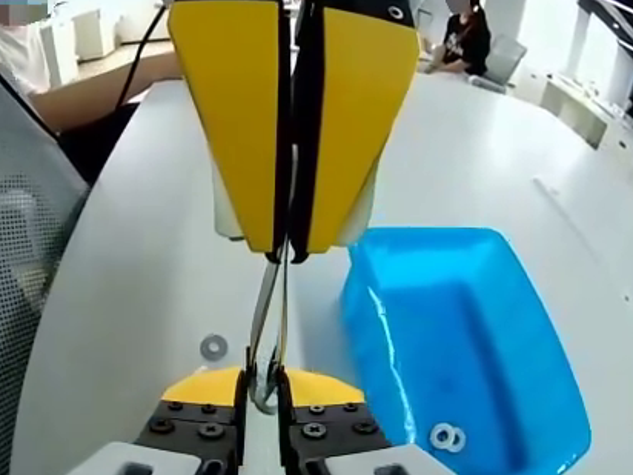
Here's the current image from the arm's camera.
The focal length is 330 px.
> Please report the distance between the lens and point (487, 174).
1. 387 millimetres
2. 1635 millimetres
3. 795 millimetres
1.
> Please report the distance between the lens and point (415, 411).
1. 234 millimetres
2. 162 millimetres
2.
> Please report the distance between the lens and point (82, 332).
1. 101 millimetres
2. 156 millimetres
2.
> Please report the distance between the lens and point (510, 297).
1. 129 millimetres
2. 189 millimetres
2.
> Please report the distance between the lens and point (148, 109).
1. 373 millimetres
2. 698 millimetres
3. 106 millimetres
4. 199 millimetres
1.
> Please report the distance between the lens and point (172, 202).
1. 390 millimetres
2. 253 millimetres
2.
